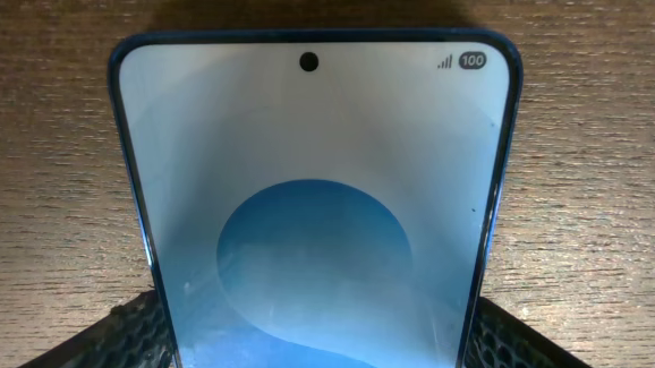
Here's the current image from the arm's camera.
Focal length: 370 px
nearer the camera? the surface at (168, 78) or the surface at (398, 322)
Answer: The surface at (168, 78).
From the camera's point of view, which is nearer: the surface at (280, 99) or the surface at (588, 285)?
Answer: The surface at (280, 99).
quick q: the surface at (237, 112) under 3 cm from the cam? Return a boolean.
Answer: False
